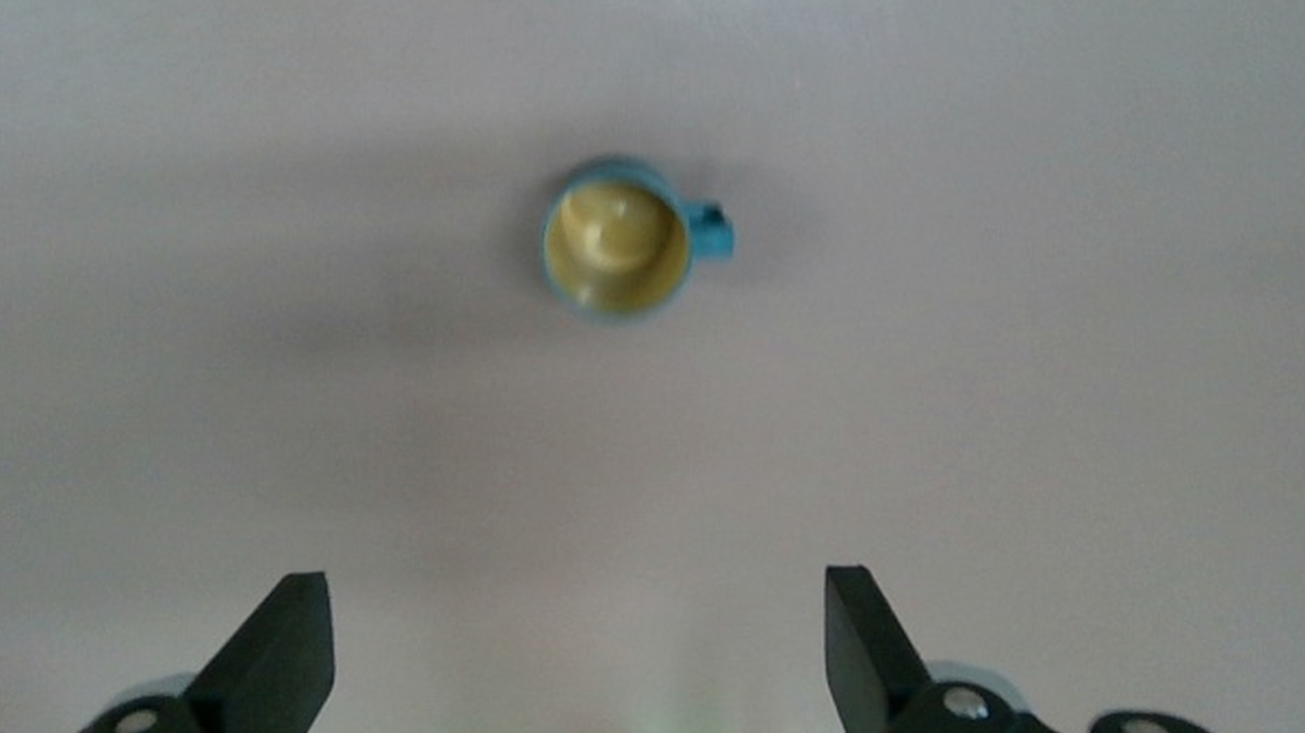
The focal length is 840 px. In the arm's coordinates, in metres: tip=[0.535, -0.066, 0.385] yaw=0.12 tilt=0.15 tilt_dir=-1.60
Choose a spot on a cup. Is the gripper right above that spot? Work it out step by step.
Cup: at (625, 241)
Going straight down, the gripper lands at: (623, 218)
Error right in the picture ≈ 0.000 m
Error up in the picture ≈ -0.015 m
Picture right, in the arm's axes = (cos(yaw), sin(yaw)) = (cos(0.12), sin(0.12)) = (0.993, 0.120)
Picture up, in the arm's axes = (-sin(yaw), cos(yaw)) = (-0.120, 0.993)
Move = error right * picture right + error up * picture up = 0.000 * (0.993, 0.120) + (-0.015) * (-0.120, 0.993) = (0.002, -0.015) m
New position = tip + move = (0.535, -0.066) + (0.002, -0.015) = (0.537, -0.081) m
Length of the move = sqrt(0.002^2 + (-0.015)^2) = 0.015 m
Lined up (within 0.02 m)? 0.015 < 0.02, so yes
